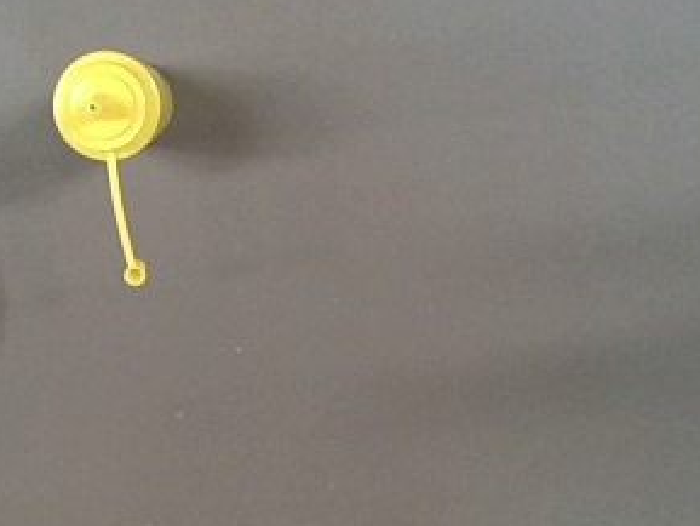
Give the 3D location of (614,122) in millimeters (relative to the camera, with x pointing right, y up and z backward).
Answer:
(154, 83, -583)

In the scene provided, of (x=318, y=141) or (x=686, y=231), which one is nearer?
(x=318, y=141)

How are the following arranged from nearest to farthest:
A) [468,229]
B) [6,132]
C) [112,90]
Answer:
[112,90]
[6,132]
[468,229]

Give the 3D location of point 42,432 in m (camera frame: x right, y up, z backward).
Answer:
(-0.195, -0.107, -0.572)

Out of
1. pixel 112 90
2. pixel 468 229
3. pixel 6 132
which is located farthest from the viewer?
pixel 468 229

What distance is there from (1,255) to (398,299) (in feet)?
0.802

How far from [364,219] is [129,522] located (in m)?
0.246

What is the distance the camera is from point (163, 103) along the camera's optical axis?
1.464 feet

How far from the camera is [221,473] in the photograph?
59.2 cm

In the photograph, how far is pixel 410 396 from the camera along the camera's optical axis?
23.56 inches

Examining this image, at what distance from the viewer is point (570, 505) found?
0.626 m

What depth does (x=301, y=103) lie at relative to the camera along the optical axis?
55.6cm

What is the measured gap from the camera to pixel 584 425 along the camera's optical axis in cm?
61.7

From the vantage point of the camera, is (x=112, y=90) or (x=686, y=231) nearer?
(x=112, y=90)

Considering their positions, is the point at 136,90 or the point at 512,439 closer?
the point at 136,90

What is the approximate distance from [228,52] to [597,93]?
21.8 centimetres

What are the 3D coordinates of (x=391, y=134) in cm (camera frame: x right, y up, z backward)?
(2.3, 7.6, -56.7)

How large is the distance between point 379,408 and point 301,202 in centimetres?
14.0

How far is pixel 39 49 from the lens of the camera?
1.739 feet

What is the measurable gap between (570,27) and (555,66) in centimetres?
2.3

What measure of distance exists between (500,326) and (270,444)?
162 millimetres

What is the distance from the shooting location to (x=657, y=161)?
0.591m

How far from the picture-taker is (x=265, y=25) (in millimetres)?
545
